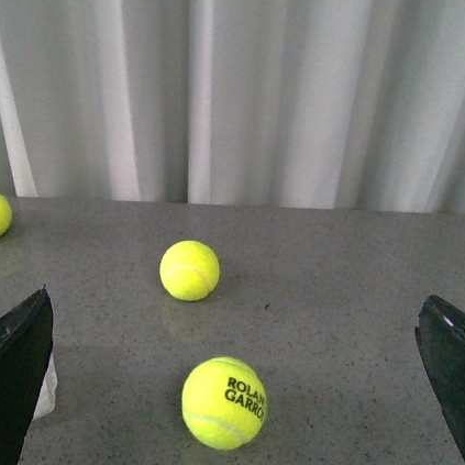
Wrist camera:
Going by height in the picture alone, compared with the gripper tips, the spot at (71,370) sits lower.
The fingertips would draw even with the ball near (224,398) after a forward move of 5 in.
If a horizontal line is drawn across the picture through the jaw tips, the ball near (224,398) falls below it.
